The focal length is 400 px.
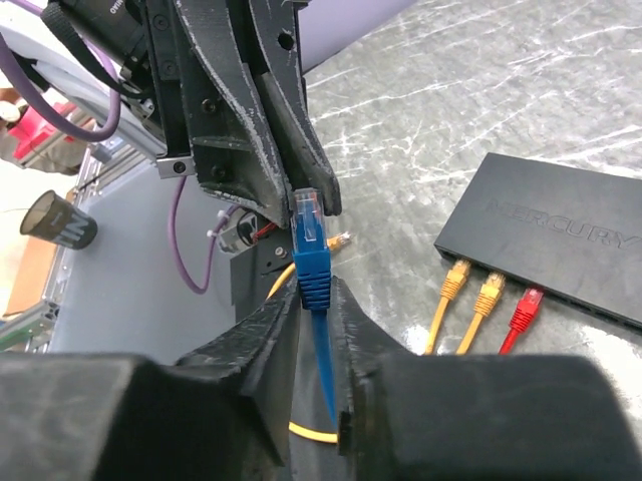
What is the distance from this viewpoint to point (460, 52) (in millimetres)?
464

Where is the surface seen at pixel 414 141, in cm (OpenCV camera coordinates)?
(9.5, -10.7, 43.4)

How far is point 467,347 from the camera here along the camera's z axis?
0.30 metres

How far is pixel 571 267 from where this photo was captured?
0.27 metres

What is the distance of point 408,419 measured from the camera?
0.03m

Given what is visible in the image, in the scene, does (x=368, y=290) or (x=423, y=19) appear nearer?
(x=368, y=290)

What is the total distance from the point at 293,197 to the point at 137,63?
176 mm

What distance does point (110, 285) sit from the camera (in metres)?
0.62

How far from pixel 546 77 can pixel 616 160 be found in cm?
12.1

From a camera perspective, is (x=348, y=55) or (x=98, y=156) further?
(x=98, y=156)

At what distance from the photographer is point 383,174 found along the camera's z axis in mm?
434

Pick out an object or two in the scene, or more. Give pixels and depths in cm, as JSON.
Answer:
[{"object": "blue plug", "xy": [309, 232], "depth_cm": 13.9}, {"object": "switch", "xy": [562, 225], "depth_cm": 28.6}, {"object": "red plug", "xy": [524, 306], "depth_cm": 28.1}]

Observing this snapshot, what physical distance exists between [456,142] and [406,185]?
0.219 ft

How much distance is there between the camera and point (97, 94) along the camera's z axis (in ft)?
1.34

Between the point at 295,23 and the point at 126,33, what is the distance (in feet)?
0.38

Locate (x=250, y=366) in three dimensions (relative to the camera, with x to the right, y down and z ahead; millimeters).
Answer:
(-14, 23, 70)

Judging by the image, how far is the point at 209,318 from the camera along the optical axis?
0.46 metres

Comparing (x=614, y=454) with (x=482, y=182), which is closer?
(x=614, y=454)
